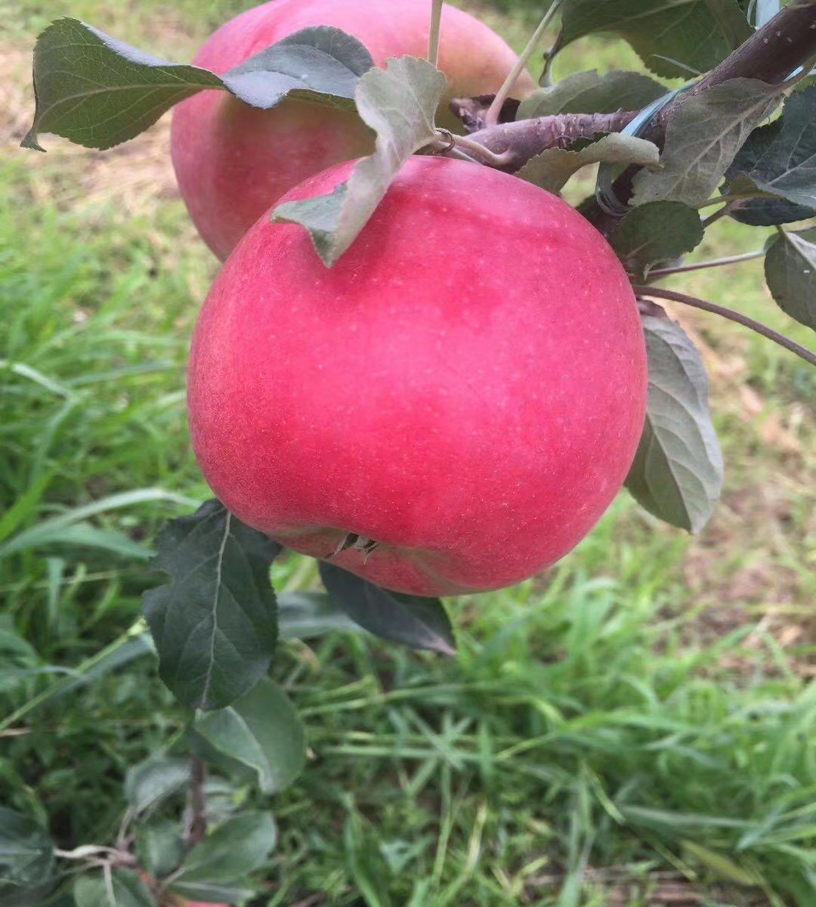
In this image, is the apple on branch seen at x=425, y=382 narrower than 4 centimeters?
no
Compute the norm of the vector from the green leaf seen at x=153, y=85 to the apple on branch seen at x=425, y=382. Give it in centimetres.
8.9
